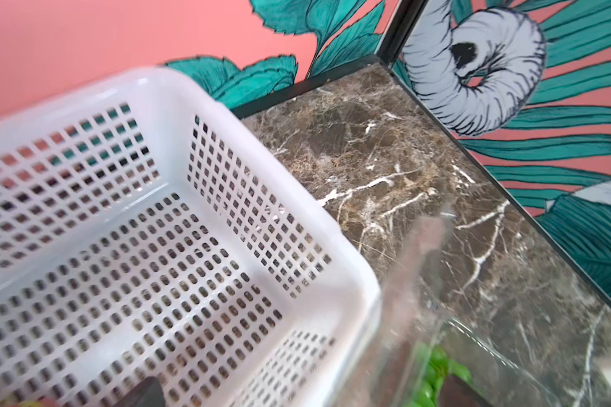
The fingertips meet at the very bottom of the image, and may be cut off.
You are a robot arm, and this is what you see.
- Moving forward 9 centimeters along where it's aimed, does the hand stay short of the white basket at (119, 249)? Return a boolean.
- true
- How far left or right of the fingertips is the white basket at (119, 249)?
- left: 17.0 centimeters
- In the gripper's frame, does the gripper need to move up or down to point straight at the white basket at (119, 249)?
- down
